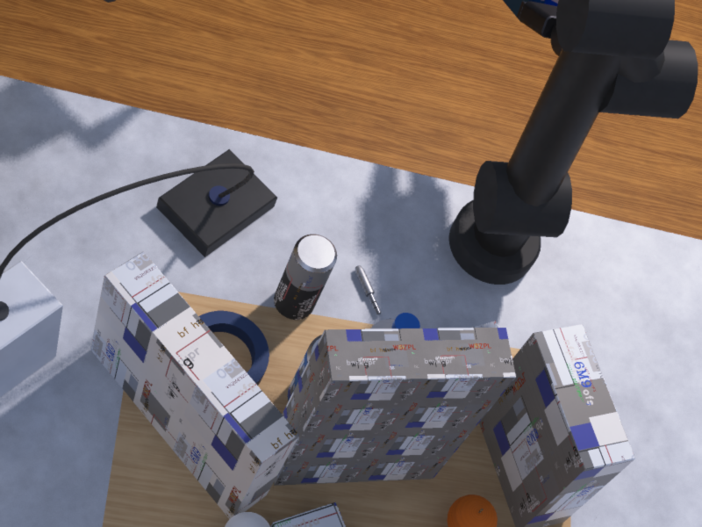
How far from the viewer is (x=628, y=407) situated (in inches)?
72.32

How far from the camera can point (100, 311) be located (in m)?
1.60

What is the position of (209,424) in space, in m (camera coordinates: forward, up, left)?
(1.528, -0.175, 0.154)

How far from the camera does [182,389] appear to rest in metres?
1.53

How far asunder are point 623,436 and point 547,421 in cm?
8.8

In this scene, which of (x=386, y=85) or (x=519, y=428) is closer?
(x=519, y=428)

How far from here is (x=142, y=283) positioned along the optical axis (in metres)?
1.54

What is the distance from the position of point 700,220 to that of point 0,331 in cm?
188.1

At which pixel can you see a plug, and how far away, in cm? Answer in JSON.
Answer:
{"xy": [367, 287], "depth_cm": 181.7}

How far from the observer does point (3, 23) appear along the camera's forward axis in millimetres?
2841

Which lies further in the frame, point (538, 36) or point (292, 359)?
point (538, 36)

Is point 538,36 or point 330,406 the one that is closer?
point 330,406

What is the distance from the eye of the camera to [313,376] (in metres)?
1.48

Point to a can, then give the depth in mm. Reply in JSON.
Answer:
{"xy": [304, 277], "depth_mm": 1683}

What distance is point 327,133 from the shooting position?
2.90 meters

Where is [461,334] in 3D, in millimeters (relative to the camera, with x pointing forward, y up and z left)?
(1474, -74, -115)

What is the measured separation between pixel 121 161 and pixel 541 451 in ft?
2.16

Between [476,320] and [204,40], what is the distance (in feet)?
4.29

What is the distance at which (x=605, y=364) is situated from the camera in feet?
6.10
